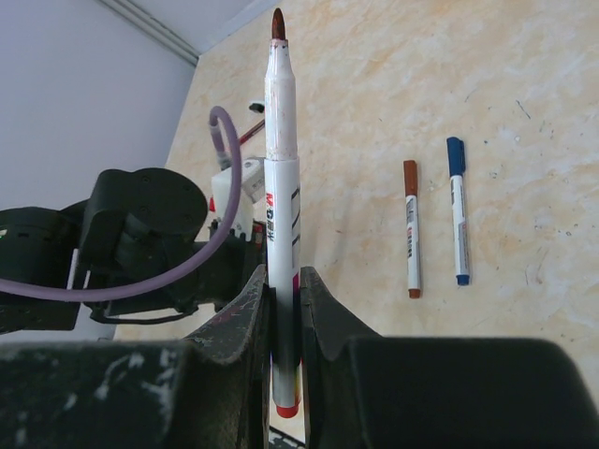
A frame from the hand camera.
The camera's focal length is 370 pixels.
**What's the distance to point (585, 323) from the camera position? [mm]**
244 mm

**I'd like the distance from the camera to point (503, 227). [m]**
0.299 m

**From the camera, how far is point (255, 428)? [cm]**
7.4 cm

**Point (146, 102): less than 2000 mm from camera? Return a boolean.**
true

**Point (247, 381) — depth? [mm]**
62 mm

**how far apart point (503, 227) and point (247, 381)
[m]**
0.296 m

